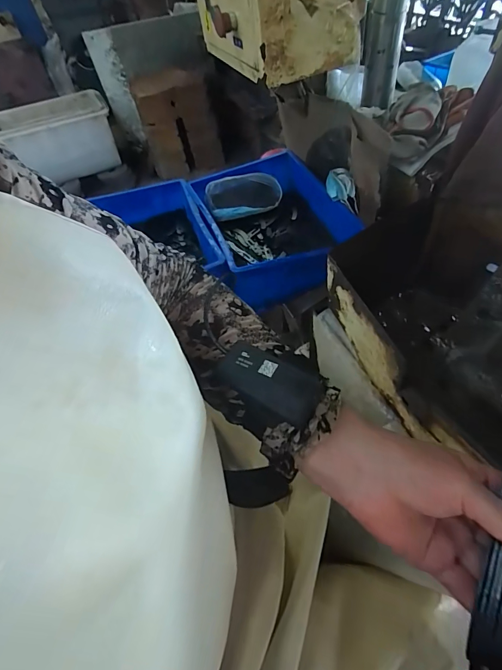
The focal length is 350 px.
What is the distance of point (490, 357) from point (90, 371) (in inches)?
21.51

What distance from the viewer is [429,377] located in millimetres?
590

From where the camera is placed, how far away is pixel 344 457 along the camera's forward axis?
26.1cm

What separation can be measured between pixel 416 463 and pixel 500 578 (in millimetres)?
80

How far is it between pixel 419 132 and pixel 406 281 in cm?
27.1

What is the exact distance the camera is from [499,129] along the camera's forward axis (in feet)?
1.419

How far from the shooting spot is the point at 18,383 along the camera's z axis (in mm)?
161

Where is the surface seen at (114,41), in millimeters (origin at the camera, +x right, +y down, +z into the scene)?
(-805, -1718, 1765)

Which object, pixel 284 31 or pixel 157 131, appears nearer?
pixel 284 31

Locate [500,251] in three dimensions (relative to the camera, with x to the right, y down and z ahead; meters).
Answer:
(0.358, -0.123, 0.472)

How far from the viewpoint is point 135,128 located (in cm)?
210.1

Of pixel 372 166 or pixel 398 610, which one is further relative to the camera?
pixel 372 166

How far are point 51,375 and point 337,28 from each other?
65.7 centimetres

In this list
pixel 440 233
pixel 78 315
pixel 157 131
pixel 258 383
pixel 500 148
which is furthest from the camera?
pixel 157 131

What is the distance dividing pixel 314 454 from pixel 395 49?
0.728 meters

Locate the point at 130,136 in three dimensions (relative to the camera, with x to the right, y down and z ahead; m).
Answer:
(-0.811, -1.353, 2.179)

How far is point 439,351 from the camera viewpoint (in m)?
0.583

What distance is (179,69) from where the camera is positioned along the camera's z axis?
175.3cm

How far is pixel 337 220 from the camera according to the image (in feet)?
2.510

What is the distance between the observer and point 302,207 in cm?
87.7

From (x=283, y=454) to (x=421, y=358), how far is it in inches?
16.38

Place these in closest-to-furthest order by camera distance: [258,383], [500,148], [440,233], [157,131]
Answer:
[258,383]
[500,148]
[440,233]
[157,131]

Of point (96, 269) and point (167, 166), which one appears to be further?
point (167, 166)
